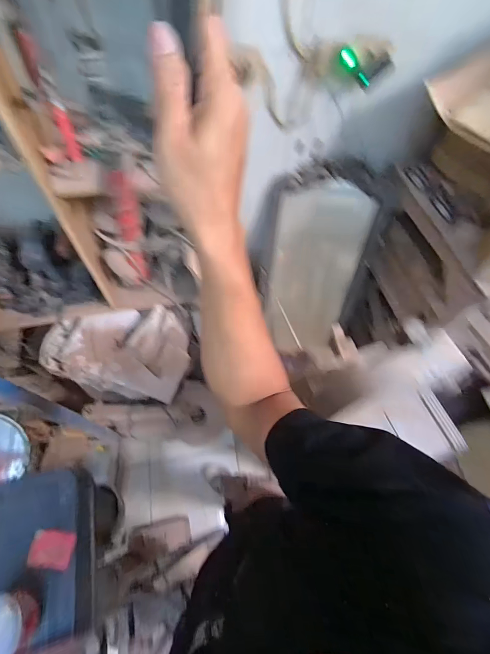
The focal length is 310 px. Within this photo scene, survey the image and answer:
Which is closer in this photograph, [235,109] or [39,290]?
[235,109]

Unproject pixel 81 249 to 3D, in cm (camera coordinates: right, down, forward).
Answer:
(-44.6, -21.0, 84.0)

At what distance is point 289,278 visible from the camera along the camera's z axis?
209.7cm

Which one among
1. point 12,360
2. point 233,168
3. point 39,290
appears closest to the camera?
point 233,168

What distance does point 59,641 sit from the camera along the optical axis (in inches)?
17.08

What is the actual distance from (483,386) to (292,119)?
1.459 metres

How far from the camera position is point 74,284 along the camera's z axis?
1.067 meters

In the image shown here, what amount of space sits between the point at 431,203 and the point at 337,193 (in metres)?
0.725

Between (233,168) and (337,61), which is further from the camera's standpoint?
(337,61)

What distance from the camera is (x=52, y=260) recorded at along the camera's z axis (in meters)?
0.979

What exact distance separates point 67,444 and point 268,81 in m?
1.448

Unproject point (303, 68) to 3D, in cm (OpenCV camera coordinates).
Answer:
(15.5, -68.7, 81.8)

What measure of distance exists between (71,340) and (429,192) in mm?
1328

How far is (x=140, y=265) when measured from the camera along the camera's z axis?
99.2 centimetres

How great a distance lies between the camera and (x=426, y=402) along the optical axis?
79.3cm

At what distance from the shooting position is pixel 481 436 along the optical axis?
1254 millimetres

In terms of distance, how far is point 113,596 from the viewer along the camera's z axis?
693 mm

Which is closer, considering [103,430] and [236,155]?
[236,155]

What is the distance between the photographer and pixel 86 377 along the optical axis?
110.7cm

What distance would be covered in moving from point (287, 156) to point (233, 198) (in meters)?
0.923

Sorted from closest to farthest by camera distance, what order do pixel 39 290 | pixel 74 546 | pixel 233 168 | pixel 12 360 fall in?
pixel 233 168, pixel 74 546, pixel 39 290, pixel 12 360

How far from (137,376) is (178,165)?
1097 mm

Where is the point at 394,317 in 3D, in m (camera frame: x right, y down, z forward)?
(0.642, -0.042, 1.323)
